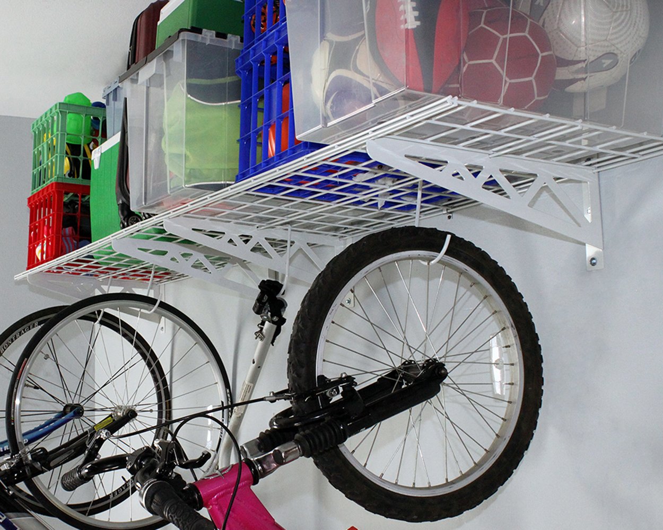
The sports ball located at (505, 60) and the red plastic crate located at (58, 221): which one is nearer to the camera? sports ball
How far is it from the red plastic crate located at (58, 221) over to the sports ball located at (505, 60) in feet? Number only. 6.0
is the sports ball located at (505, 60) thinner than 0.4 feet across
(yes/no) no
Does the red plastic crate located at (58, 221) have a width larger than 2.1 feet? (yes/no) no
